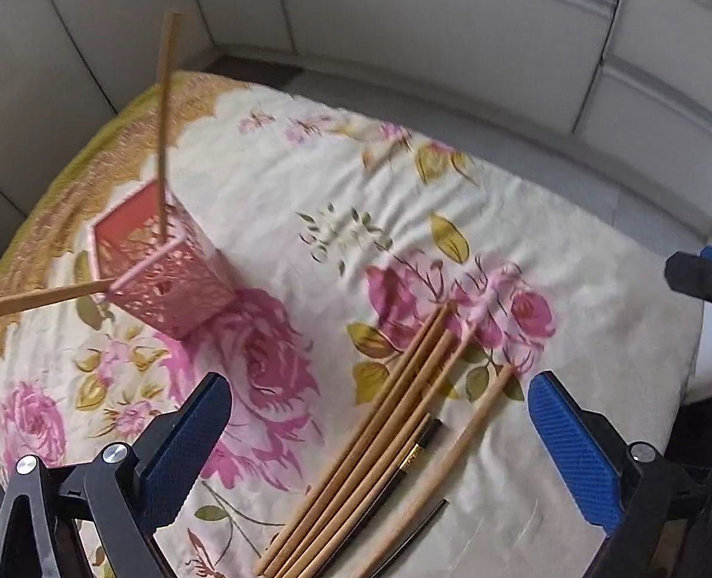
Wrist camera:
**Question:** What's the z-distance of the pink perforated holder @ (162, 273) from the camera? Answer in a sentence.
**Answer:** Relative to the camera, the pink perforated holder @ (162, 273) sits at a depth of 214 millimetres.

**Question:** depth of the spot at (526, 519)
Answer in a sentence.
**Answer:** The photo places the spot at (526, 519) at a depth of 190 millimetres.

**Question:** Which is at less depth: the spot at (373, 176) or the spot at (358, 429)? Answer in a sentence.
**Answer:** From the camera's viewpoint, the closer of the spot at (373, 176) and the spot at (358, 429) is the spot at (358, 429).

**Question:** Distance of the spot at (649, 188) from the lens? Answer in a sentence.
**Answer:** In camera coordinates, the spot at (649, 188) has a depth of 582 millimetres.

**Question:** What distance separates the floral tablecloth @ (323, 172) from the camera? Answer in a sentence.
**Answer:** From the viewpoint of this photo, the floral tablecloth @ (323, 172) is 334 millimetres away.

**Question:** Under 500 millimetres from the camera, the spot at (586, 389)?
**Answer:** Yes.

